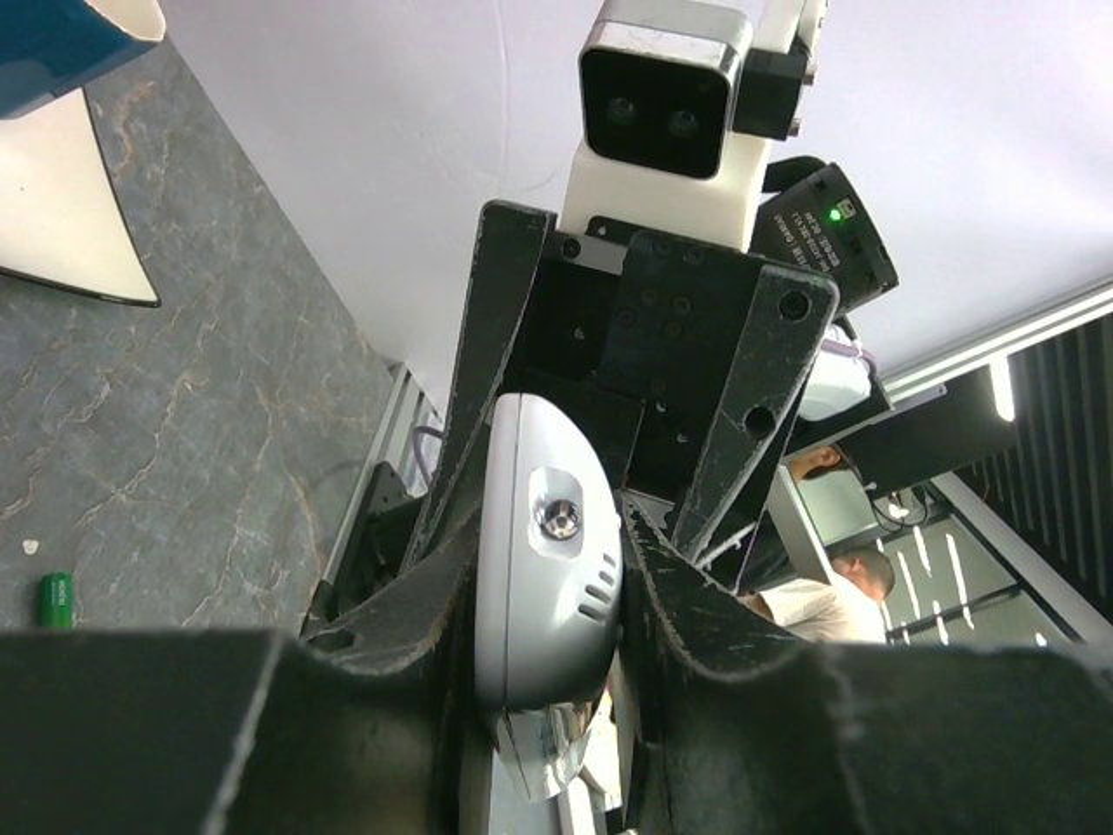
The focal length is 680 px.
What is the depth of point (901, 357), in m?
0.85
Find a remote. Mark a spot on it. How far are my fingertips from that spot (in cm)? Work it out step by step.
Where the fingertips would meet: at (556, 508), depth ~ 14.9 cm
Remote: at (543, 557), depth ~ 8.4 cm
Ahead = object depth - fingertip depth = 8.4 - 14.9 = -6.5 cm
Right of the fingertips ~ -0.1 cm
Down from the fingertips ~ -0.2 cm
Total distance = sqrt(ahead**2 + right**2 + down**2) = sqrt((-6.5)**2 + (-0.1)**2 + (-0.2)**2) = 6.5 cm
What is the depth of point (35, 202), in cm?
35.0
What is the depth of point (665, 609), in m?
0.09
